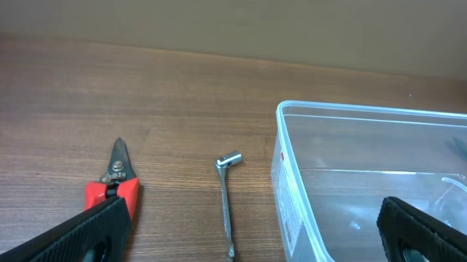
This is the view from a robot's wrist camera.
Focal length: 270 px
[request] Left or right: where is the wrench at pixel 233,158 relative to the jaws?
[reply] left
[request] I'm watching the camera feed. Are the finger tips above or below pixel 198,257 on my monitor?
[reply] above
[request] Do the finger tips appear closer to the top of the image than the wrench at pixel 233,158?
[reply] no
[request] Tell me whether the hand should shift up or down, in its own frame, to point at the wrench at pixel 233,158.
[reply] down
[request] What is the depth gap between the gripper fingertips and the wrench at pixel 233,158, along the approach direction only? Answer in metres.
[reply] 0.200
